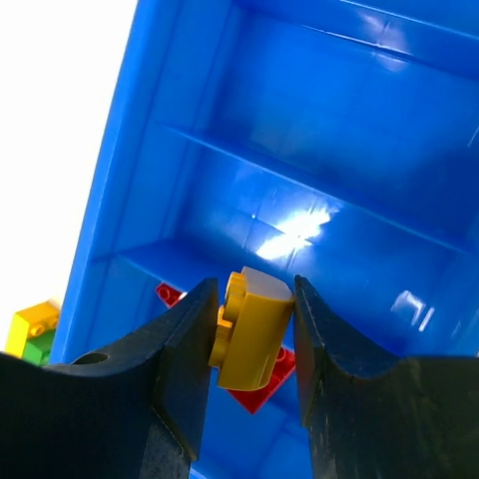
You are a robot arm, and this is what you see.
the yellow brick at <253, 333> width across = 0.022 m
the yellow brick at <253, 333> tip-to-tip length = 0.041 m
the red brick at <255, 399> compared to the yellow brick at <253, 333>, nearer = the yellow brick
